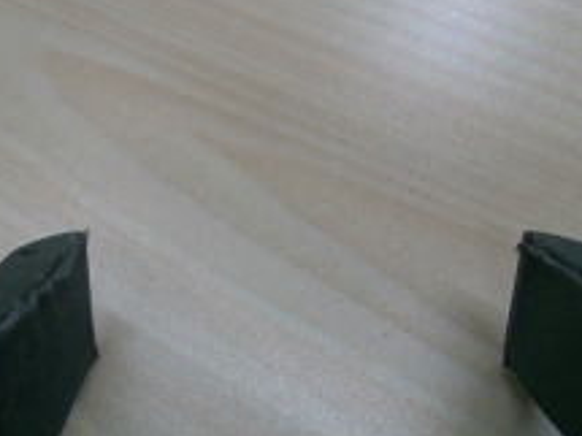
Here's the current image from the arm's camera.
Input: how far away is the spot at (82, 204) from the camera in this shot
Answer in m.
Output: 0.118 meters
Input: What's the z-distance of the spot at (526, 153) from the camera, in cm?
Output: 13.5 centimeters
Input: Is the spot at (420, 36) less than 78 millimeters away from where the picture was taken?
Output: no
